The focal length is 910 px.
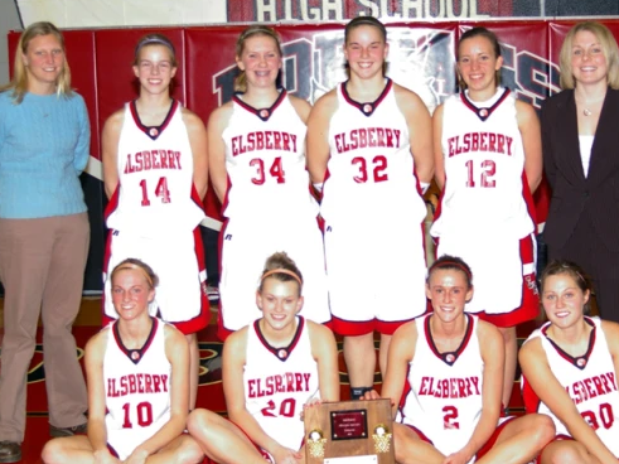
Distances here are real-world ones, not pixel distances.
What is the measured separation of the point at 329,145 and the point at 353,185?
211 mm

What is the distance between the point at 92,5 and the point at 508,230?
14.6 feet

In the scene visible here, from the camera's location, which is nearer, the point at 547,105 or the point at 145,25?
the point at 547,105

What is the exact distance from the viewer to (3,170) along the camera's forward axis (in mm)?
3906

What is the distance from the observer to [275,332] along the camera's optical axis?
3.64m

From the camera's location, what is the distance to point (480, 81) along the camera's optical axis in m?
3.80

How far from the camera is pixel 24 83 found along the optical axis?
391cm

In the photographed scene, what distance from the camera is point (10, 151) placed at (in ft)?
12.8

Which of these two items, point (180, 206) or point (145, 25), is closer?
point (180, 206)

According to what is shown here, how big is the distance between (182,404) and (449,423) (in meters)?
1.03

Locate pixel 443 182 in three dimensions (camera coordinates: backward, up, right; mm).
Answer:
(-3999, 220, 590)

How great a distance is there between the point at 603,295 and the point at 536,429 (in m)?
0.64

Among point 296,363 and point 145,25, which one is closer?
point 296,363

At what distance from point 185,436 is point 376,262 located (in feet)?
3.39

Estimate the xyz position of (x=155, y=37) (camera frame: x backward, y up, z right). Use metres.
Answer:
(-3.87, 0.83, -0.65)

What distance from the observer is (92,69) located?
6.69 metres

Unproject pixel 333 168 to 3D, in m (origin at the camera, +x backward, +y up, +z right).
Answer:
(-3.88, 0.27, 0.10)

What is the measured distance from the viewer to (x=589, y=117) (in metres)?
3.66

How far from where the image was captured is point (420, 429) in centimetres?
352

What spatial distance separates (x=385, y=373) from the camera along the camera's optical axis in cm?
364

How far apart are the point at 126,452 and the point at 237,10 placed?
14.1ft
